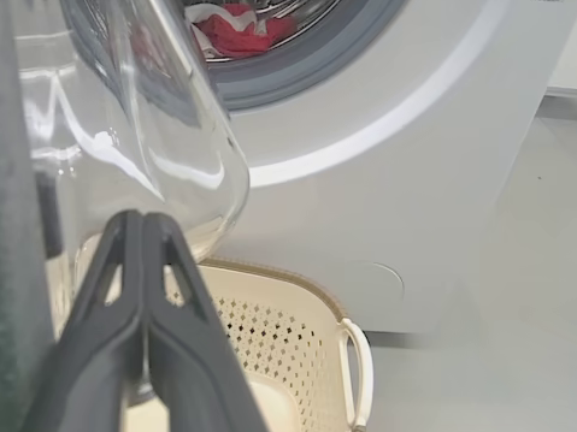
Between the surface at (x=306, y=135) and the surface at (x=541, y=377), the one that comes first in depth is the surface at (x=306, y=135).
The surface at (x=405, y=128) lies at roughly 0.56 m from the camera.
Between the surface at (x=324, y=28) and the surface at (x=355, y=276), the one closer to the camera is the surface at (x=324, y=28).
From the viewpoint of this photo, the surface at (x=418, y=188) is 0.61 m away.
